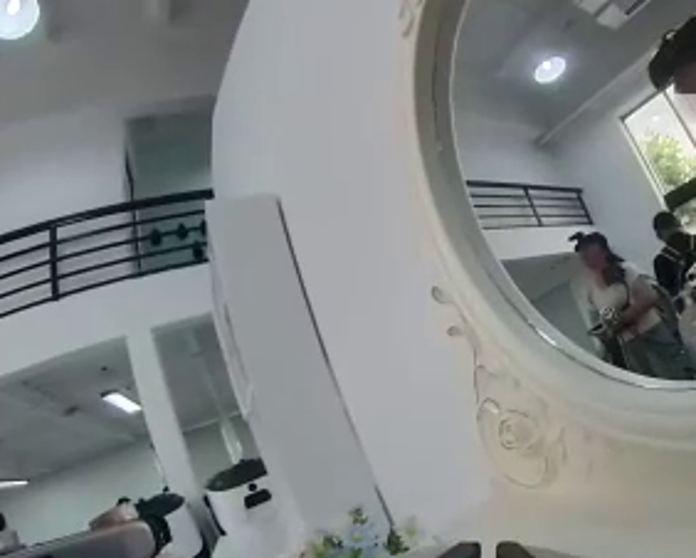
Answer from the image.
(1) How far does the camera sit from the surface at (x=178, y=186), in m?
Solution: Roughly 4.315 m.
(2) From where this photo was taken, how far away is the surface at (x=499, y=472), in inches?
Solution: Roughly 17.1 in.
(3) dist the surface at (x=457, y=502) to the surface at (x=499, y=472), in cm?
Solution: Roughly 21.1 cm.
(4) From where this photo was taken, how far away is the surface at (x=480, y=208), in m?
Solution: Roughly 0.456 m.
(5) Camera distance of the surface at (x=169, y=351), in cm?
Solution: Roughly 343.6 cm.
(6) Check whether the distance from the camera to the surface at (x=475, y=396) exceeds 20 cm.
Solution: Yes.
